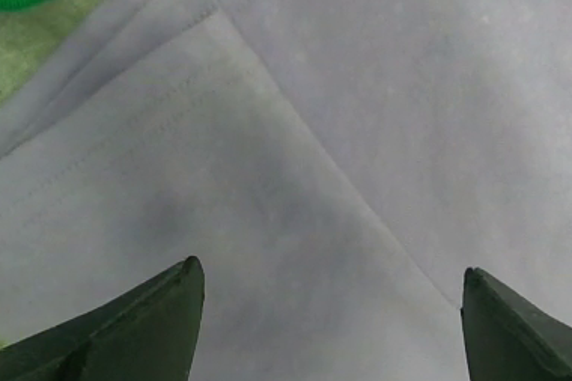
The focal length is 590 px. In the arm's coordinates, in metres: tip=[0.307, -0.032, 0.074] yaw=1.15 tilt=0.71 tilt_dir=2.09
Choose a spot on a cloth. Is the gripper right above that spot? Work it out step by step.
Cloth: at (542, 65)
Spot straight below the gripper: (256, 205)
Error right in the picture ≈ 0.115 m
Error up in the picture ≈ 0.044 m
Picture right, in the arm's axes = (cos(yaw), sin(yaw)) = (cos(1.15), sin(1.15)) = (0.408, 0.913)
Picture up, in the arm's axes = (-sin(yaw), cos(yaw)) = (-0.913, 0.408)
Move = error right · picture right + error up · picture up = 0.115 · (0.408, 0.913) + 0.044 · (-0.913, 0.408) = (0.007, 0.123) m
Goal = tip + move = (0.307, -0.032) + (0.007, 0.123) = (0.314, 0.091) m
Distance to move = √(0.007² + 0.123²) = 0.123 m
Lined up (within 0.02 m)? 0.123 ≥ 0.02, so no
